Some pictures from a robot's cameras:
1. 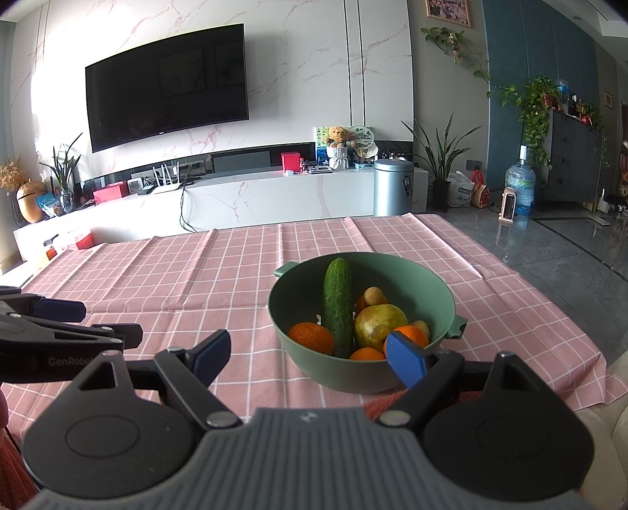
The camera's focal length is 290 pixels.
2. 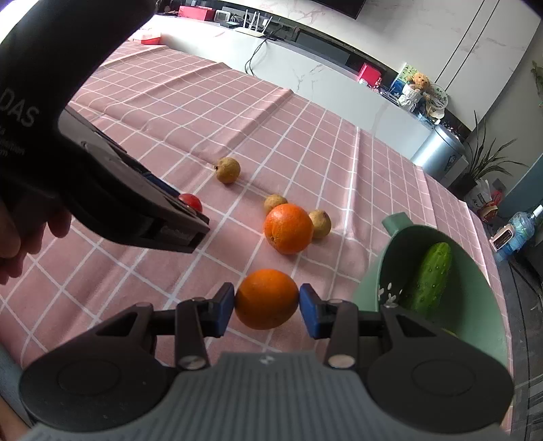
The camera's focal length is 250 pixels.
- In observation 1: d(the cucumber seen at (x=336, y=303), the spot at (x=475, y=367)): 25 centimeters.
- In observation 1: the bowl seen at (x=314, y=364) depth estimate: 24 centimeters.
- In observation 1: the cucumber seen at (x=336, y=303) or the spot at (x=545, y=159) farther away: The spot at (x=545, y=159).
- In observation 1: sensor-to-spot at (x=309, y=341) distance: 27 centimeters.
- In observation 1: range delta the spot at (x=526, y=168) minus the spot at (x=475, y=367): 176 centimeters.
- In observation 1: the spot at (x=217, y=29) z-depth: 138 centimeters.
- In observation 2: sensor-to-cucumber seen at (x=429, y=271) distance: 18 centimeters.
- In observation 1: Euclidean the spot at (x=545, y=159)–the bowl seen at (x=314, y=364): 282 centimeters.
